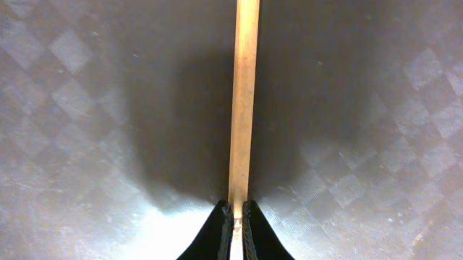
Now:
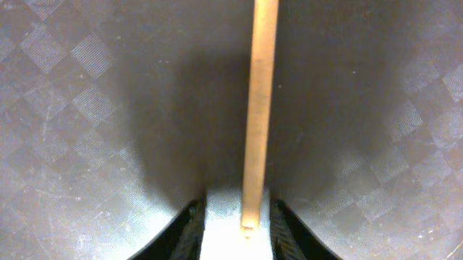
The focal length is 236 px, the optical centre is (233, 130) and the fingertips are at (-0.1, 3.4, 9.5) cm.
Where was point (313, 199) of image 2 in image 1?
[288, 187]
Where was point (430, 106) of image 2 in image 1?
[393, 95]
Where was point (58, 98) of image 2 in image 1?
[37, 93]
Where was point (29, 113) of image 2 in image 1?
[9, 107]
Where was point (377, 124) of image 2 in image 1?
[346, 113]
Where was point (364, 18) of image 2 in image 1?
[328, 13]
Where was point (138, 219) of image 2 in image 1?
[119, 210]
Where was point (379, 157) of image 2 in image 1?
[349, 145]
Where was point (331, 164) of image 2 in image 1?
[303, 152]
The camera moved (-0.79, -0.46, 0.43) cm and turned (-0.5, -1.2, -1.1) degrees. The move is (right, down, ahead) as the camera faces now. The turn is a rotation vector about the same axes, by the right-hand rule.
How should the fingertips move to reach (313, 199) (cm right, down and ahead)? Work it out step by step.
Match in image 1: (288, 187)
Lens distortion: small
Corrected for the turn = (288, 187) rotated by (0.5, 1.2, 1.1) degrees = (292, 186)
Disparity in x = 292 − 313 = -21 px
Pixels from centre = 292 − 233 = 59 px
Depth = (focal length × move right − pixels from centre × move ahead) ÷ disparity = (236 × (-0.79) − 59 × 0.43) ÷ (-21) = (-186.44 − 25.37) ÷ (-21) = -211.81 ÷ (-21) = 10.1 cm
Right of the camera = (x − centre x) × depth ÷ focal length = (313 − 233) × 10.1 ÷ 236 = 3.4 cm
Down from the camera = (y − centre y) × depth ÷ focal length = (199 − 130) × 10.1 ÷ 236 = 3.0 cm
Offset = (right, down, depth) − fingertips = (3.4, 3.0, 10.1) − (-0.1, 3.4, 9.5) = (3.5, -0.4, 0.6) cm
If I closed now, would that point be between the fingertips? maybe
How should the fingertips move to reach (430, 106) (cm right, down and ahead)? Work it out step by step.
Match in image 1: (393, 95)
Lens distortion: small
Corrected for the turn = (393, 95) rotated by (0.5, 1.2, 1.1) degrees = (401, 96)
Disparity in x = 401 − 430 = -29 px
Pixels from centre = 401 − 233 = 168 px
Depth = (focal length × move right − pixels from centre × move ahead) ÷ disparity = (236 × (-0.79) − 168 × 0.43) ÷ (-29) = (-186.44 − 72.24) ÷ (-29) = -258.68 ÷ (-29) = 8.9 cm
Right of the camera ≈ 7.6 cm
Down from the camera ≈ -0.9 cm
Offset = (right, down, depth) − fingertips = (7.6, -0.9, 8.9) − (-0.1, 3.4, 9.5) = (7.7, -4.3, -0.6) cm
If I closed now, would that point be between the fingertips? no
